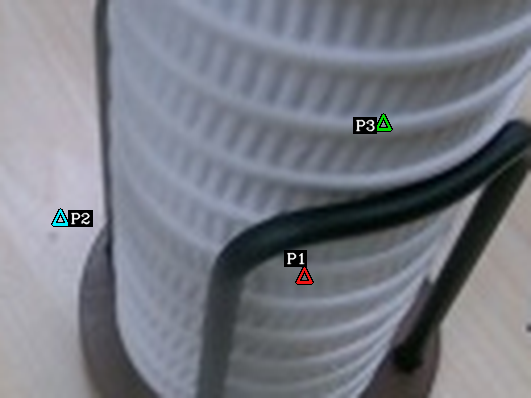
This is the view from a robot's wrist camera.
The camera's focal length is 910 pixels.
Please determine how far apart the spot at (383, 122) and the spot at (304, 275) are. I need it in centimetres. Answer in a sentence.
As the crow flies, the spot at (383, 122) to the spot at (304, 275) is 5.0 centimeters.
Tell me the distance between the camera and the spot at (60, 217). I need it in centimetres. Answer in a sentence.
The picture puts the spot at (60, 217) at a depth of 29.8 centimeters.
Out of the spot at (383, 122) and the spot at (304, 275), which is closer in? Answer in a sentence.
Out of the spot at (383, 122) and the spot at (304, 275), closest to the camera is the spot at (383, 122).
